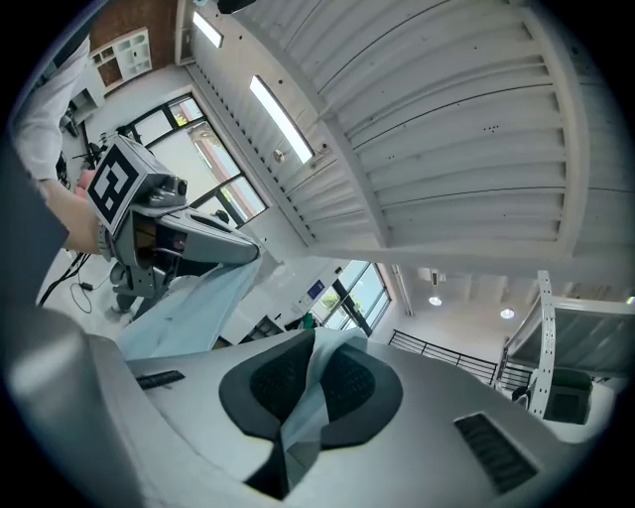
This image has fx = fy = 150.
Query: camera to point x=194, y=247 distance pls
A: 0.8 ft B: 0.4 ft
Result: B
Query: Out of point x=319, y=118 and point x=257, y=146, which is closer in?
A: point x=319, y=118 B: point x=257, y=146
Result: A
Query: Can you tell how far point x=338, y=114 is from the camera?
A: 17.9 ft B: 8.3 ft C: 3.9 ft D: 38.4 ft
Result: C
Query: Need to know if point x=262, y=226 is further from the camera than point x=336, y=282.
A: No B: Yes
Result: A
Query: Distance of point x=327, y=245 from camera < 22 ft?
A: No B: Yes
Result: B
